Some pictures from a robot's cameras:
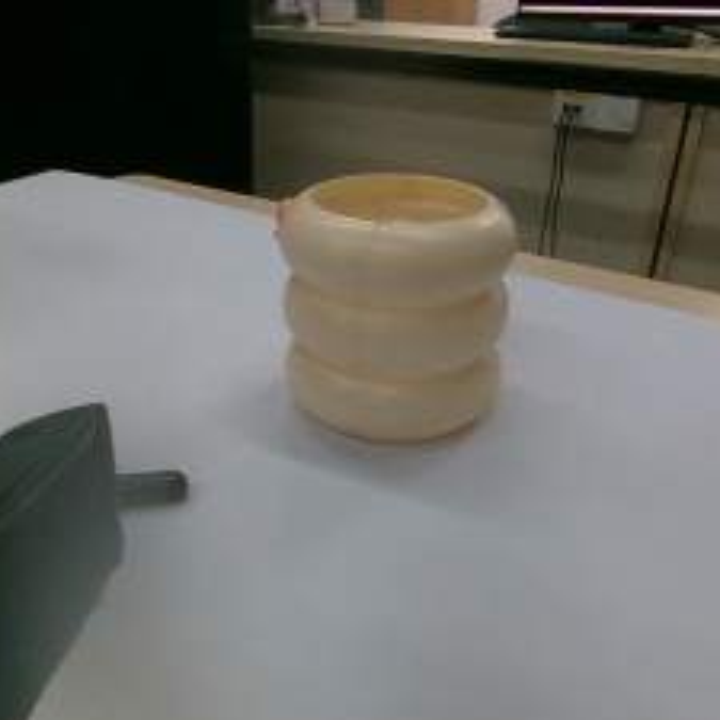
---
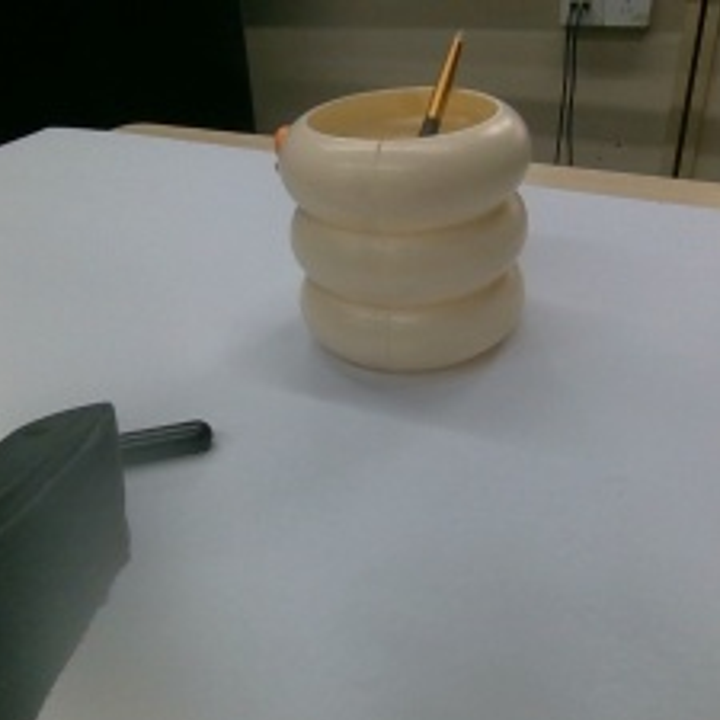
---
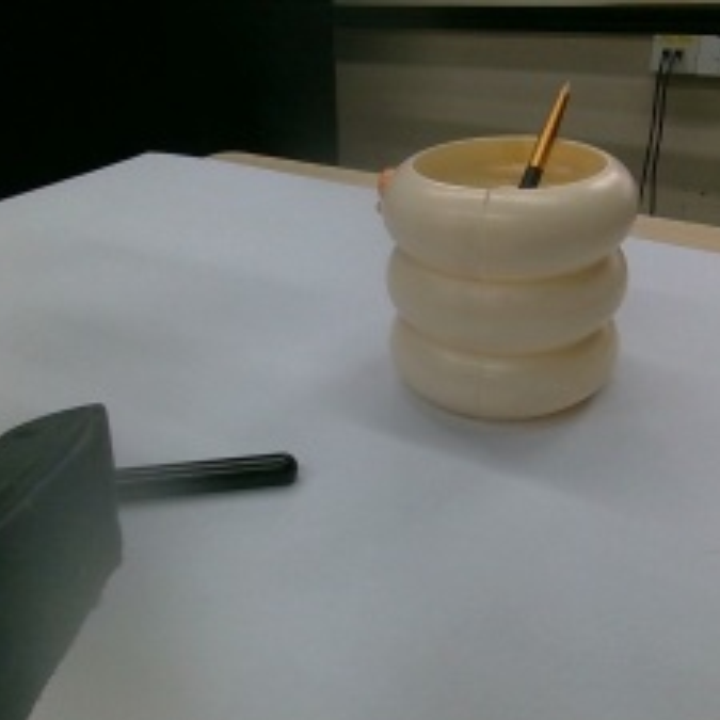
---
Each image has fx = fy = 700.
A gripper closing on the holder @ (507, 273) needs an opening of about 9.5 centimeters.
